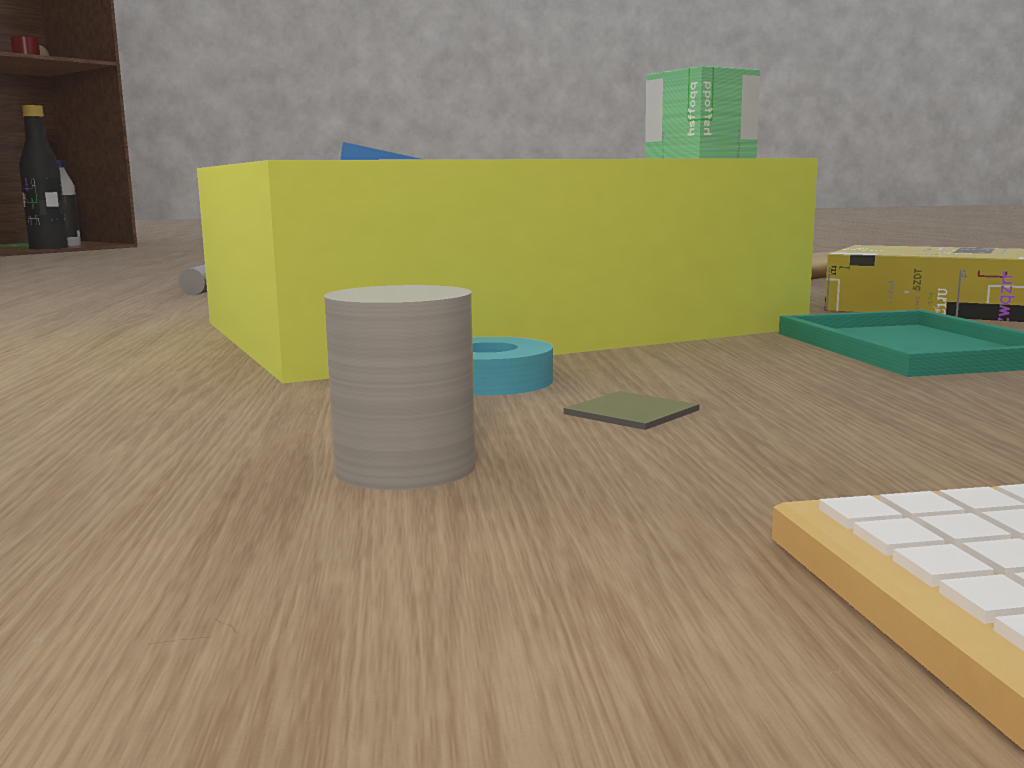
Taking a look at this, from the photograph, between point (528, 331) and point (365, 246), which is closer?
point (365, 246)

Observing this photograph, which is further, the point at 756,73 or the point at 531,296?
the point at 756,73

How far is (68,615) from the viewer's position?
24.2cm

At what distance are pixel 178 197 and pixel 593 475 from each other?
2.851 m

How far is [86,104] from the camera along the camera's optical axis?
5.492 feet

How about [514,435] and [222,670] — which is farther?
[514,435]

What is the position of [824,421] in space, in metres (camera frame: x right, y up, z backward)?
(0.141, -0.017, -0.422)

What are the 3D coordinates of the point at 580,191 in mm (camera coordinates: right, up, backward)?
(42, 119, -577)

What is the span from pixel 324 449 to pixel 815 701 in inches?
9.51

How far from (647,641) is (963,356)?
1.217 feet

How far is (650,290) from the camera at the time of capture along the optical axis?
0.614 m

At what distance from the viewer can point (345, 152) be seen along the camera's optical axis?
678 mm

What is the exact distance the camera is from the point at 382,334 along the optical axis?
0.325m

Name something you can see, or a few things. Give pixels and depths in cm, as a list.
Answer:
- cylinder (401,385): 32.9 cm
- tray (911,337): 61.8 cm

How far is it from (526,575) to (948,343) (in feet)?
1.431

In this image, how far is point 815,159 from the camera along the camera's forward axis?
2.145 feet

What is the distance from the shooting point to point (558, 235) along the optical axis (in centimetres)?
57.6

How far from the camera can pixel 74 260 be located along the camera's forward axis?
1387mm
